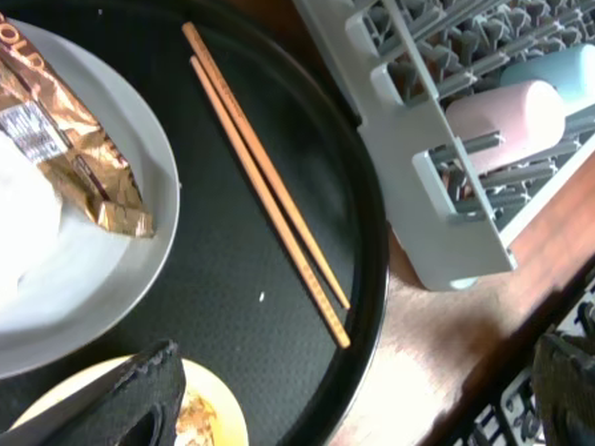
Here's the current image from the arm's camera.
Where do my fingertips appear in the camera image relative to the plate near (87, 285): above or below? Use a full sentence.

The fingertips appear below the plate near (87, 285) in the camera image.

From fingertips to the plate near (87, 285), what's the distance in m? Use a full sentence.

The gap from the gripper tips to the plate near (87, 285) is around 0.225 meters.

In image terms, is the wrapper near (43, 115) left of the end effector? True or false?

true

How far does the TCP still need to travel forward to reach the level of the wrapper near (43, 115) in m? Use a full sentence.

Projected onto the approach axis, the distance from the fingertips to the wrapper near (43, 115) comes to 0.160 meters.

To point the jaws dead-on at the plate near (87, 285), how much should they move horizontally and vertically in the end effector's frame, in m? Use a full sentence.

To line the gripper up with the plate near (87, 285) in its own frame, it should move 0.161 meters left and 0.080 meters down.

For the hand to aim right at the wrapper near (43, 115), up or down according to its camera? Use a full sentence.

Going by the hand-eye camera, the hand must shift toward the wrapper near (43, 115) up.

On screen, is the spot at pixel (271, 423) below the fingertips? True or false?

True.

